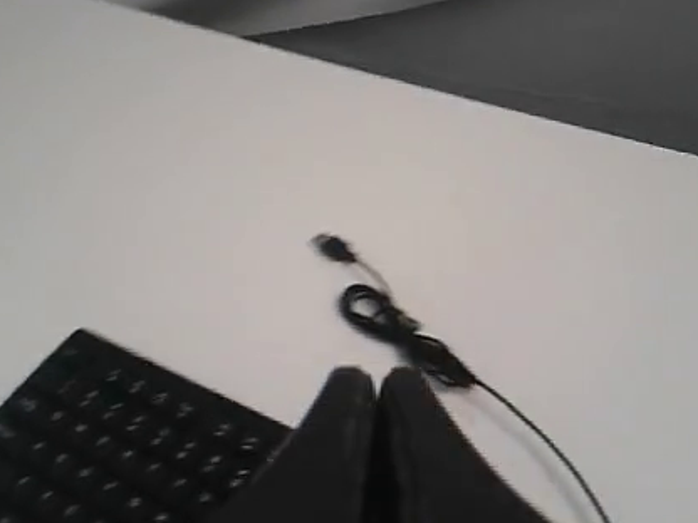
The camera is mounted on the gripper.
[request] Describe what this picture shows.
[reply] A black keyboard and a bundled black cable with a plug on its end lie on a white surface, with dark gripper fingers at the bottom edge.
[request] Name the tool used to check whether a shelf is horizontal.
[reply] A spirit level is used to check whether a shelf is horizontal.
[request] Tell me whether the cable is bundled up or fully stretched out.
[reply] Part of the cable is coiled into a bundle.
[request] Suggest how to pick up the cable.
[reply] Grip the coiled bundle gently.
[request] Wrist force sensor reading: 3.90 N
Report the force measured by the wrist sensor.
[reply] The wrist sensor measures 3.90 N.
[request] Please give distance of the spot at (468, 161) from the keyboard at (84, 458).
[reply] It's about 35.2 cm.
